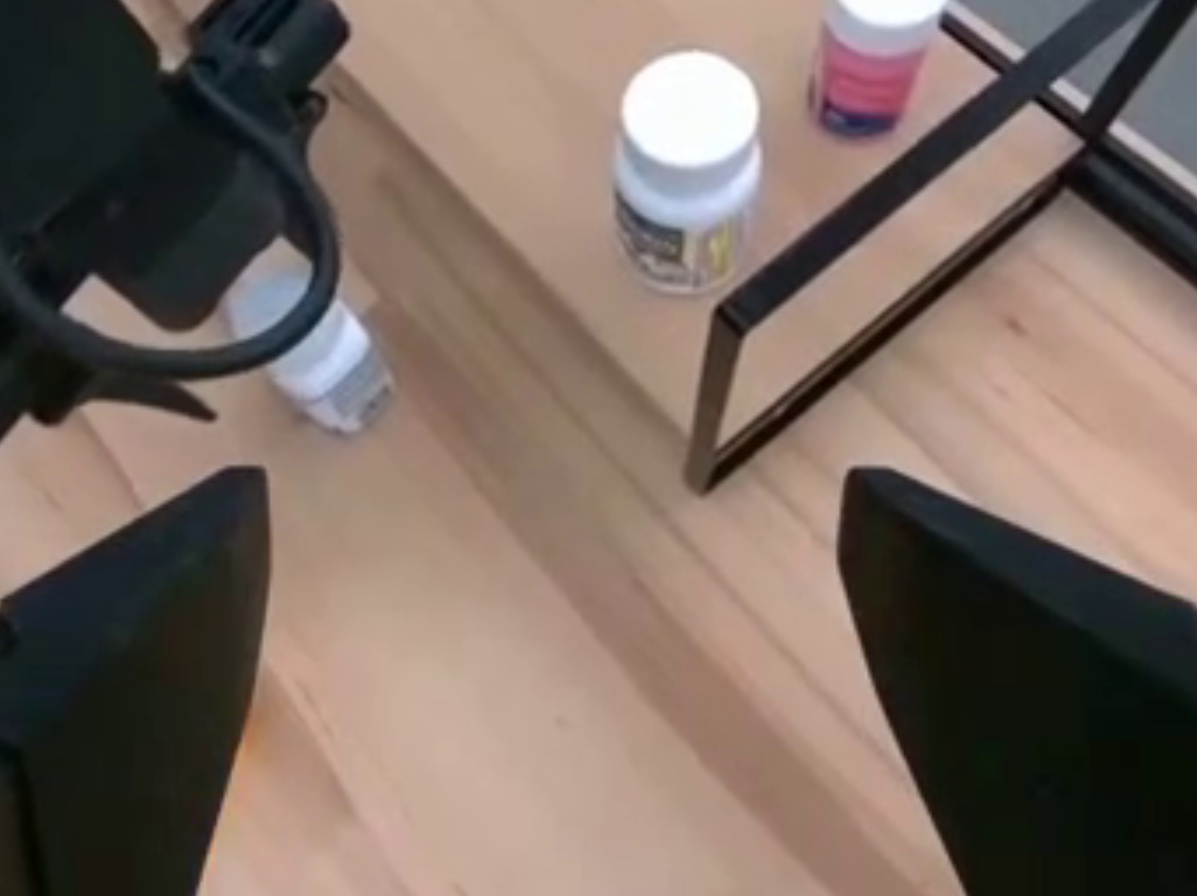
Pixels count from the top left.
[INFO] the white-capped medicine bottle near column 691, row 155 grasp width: 48mm
